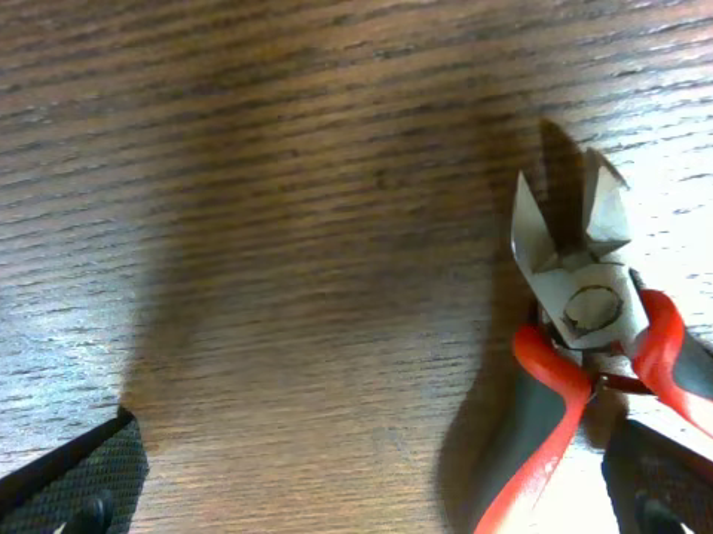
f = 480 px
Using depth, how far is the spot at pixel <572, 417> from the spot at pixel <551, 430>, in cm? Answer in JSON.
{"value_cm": 0.4}
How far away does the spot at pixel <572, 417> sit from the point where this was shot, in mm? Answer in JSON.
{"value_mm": 80}
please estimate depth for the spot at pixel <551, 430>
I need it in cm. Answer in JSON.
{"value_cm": 8.1}
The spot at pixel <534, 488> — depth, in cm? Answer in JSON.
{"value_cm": 8.7}
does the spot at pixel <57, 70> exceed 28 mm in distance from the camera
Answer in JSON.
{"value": true}
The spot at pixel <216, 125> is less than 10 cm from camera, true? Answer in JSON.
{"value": true}
